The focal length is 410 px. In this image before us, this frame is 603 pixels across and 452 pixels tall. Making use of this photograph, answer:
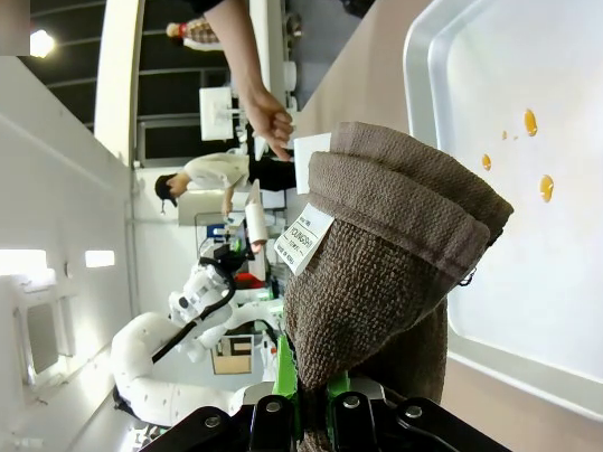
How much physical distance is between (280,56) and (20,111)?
6.771ft

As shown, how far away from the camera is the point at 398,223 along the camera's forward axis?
107mm

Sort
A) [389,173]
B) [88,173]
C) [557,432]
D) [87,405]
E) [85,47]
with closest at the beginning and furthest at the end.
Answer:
[389,173] < [557,432] < [87,405] < [88,173] < [85,47]

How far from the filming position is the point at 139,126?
566.4cm

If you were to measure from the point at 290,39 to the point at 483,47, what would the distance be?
4297mm

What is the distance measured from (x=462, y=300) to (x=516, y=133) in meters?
0.179

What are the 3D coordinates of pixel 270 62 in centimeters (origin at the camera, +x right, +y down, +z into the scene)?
(-15.0, -79.6, 187.6)

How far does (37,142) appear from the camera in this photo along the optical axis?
278.2 centimetres

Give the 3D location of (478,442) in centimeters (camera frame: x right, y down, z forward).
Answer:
(4.1, 4.9, 7.8)

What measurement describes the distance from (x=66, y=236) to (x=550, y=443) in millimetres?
3883

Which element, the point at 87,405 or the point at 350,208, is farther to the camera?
the point at 87,405

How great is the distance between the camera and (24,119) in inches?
99.10

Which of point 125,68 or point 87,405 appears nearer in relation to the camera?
point 87,405

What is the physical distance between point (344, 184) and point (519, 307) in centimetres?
27.0

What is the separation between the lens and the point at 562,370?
25.0cm

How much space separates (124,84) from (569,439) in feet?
20.918

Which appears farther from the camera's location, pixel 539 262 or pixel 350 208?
pixel 539 262

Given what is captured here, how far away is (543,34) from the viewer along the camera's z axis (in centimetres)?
25.0

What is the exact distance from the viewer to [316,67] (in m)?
3.614

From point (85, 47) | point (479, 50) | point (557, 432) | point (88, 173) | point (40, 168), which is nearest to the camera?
point (557, 432)

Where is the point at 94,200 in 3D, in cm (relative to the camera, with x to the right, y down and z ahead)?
(-234.0, -29.5, 422.2)

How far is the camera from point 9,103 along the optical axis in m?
2.280

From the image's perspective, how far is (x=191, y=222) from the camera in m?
5.746
